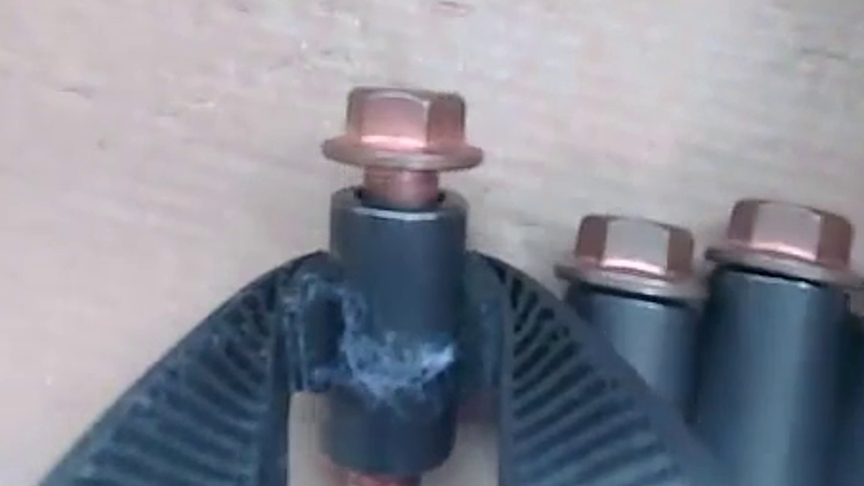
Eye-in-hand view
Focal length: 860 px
- Grasp planning: width of the bolt at [629, 255]?
- 1.1cm
- Would a ruler show the dark metal sleeve at [392, 412] as wider than 3cm? True or false?
- false
- Length of the bolt at [629, 255] (longest side)?
- 1.7cm
- I need the length of the dark metal sleeve at [392, 412].
- 3.4cm
- What's the distance from my viewpoint to the dark metal sleeve at [392, 412]?
- 11.0cm
